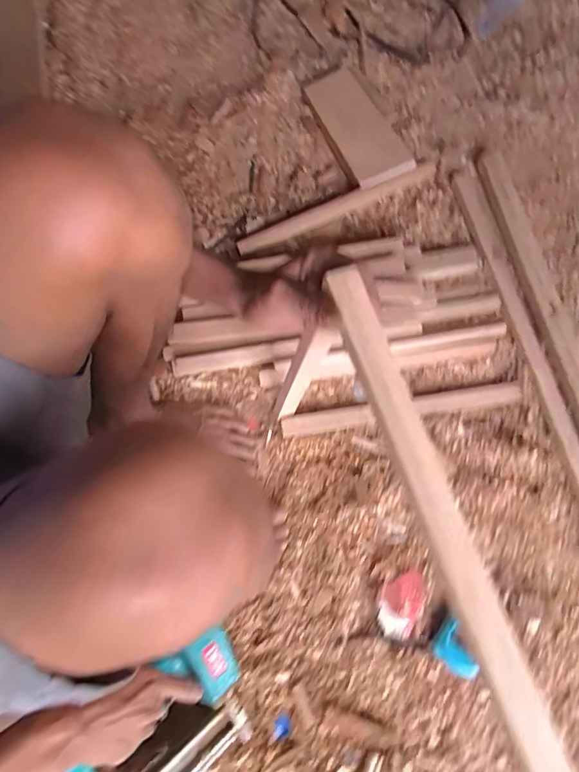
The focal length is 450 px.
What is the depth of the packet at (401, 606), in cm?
56.9
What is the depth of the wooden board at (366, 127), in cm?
77.1
